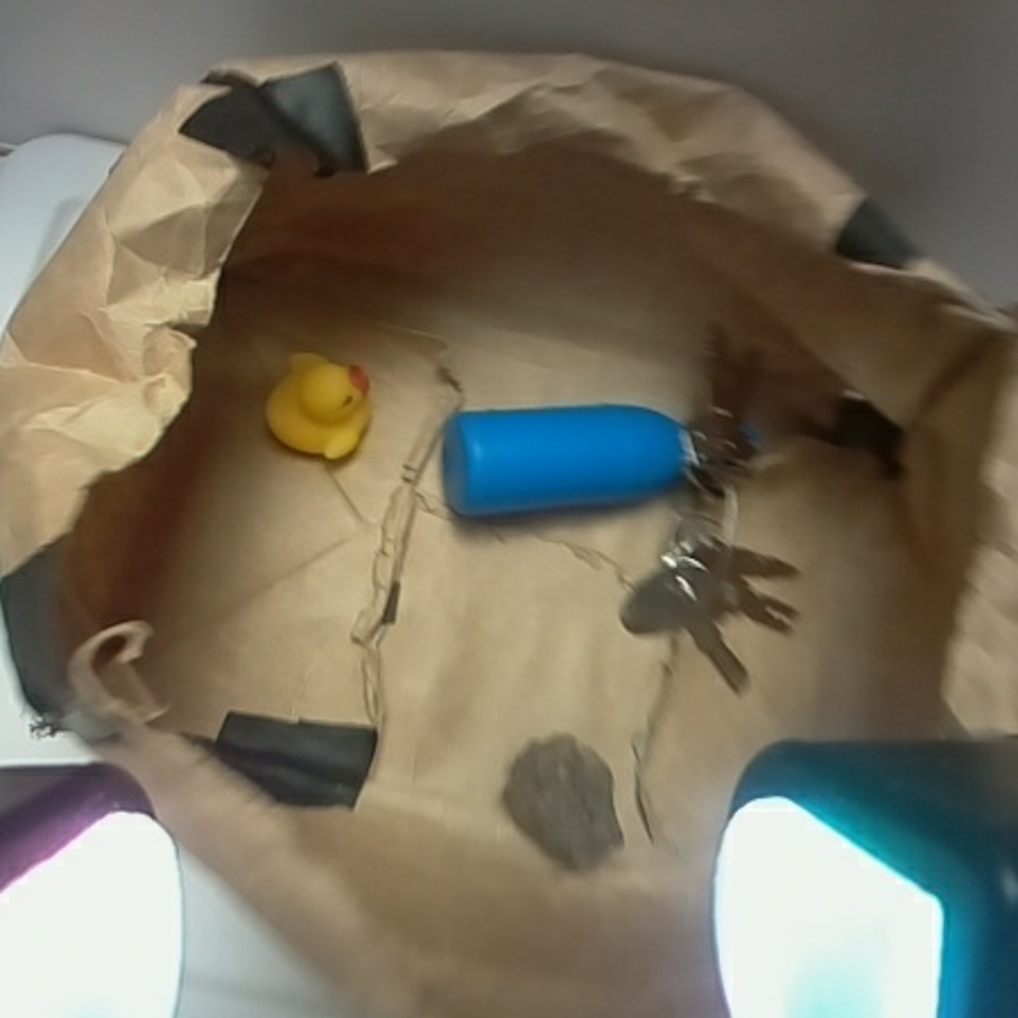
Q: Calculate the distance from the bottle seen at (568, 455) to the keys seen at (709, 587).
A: 2.9 in
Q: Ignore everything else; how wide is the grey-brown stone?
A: 1.7 in
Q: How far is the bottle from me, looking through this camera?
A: 9.2 in
